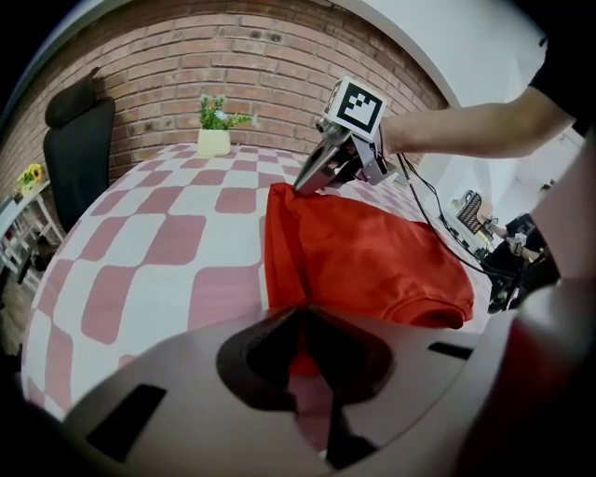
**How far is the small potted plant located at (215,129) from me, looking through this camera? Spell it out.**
thirty centimetres

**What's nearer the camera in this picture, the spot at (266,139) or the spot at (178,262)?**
the spot at (178,262)

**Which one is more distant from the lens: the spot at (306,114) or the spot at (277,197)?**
the spot at (306,114)

